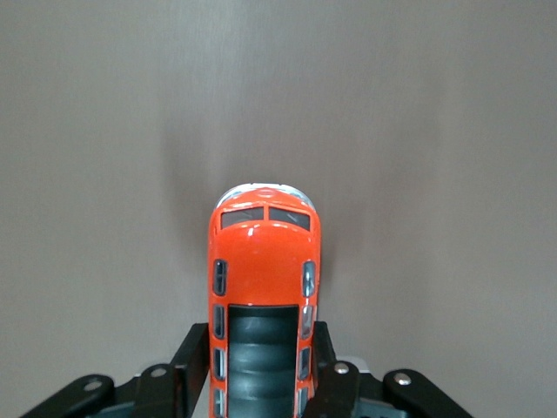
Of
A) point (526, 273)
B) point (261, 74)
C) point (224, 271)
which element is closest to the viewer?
point (224, 271)

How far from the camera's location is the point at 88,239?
17.1 centimetres

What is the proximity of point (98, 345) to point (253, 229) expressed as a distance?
124 mm

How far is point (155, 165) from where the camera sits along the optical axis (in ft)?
0.548

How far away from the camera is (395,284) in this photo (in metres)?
0.182

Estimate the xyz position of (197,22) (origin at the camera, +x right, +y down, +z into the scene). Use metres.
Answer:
(-0.040, -0.090, 0.158)

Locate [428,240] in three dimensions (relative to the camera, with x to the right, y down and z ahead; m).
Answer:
(0.078, 0.015, 0.179)

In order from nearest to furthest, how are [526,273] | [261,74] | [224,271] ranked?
[224,271], [261,74], [526,273]

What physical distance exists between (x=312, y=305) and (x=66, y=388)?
86 mm

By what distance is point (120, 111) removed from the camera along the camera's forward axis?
16.2 centimetres

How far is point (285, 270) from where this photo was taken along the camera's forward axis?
0.123 meters

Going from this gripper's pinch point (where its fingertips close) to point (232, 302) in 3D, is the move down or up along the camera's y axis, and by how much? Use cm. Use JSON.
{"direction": "up", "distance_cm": 2.9}

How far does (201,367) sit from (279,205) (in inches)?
3.07

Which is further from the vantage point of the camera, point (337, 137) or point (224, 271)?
point (337, 137)

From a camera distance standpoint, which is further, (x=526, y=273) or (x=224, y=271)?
(x=526, y=273)

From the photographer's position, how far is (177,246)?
0.569 feet

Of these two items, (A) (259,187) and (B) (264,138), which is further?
(B) (264,138)

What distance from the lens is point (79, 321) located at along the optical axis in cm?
17.7

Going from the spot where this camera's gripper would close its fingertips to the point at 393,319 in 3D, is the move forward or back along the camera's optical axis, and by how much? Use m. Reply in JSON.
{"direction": "forward", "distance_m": 0.021}

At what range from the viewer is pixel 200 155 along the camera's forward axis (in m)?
0.167

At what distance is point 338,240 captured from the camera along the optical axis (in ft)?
0.580

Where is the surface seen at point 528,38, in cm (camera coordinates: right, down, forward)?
(12.2, -8.6, 16.6)

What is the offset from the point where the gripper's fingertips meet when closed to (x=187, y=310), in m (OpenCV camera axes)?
(-0.039, -0.010, 0.015)

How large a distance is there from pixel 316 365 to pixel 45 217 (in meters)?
0.149

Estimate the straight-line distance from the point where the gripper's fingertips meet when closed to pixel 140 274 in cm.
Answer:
7.0

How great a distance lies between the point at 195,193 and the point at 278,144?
0.158ft

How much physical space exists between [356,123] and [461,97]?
0.180ft
